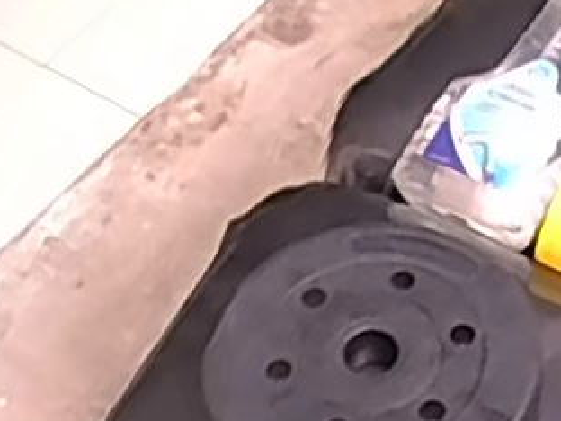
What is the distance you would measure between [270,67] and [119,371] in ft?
1.55

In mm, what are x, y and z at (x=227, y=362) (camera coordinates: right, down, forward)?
(-28, 80, 669)

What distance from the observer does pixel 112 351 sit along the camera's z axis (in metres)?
1.41

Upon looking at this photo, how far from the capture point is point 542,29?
80.9cm

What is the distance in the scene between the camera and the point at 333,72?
1.64 meters

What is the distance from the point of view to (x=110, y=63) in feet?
7.32

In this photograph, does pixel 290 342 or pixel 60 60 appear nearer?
pixel 290 342

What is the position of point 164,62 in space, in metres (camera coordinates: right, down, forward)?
(-0.199, -0.256, 2.255)

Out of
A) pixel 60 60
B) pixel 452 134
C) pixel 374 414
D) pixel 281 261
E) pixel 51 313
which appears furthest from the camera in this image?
pixel 60 60

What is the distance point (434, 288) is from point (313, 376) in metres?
0.08

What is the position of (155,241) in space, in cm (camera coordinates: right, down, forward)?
(-14.5, 3.7, 149.9)

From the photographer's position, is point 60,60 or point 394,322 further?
point 60,60

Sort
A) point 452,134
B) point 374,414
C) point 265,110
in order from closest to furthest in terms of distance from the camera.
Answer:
1. point 374,414
2. point 452,134
3. point 265,110

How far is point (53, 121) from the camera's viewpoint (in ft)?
6.59

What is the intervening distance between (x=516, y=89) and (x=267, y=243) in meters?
0.18

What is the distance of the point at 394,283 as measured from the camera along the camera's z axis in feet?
2.24

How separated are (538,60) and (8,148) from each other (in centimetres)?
134.2

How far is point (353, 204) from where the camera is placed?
2.611 feet

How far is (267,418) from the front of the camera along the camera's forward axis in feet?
2.10

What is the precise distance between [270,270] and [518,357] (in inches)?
5.76

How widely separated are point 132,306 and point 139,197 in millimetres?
167

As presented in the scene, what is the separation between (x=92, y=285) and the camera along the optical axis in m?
1.46

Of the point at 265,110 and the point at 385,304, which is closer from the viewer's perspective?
the point at 385,304
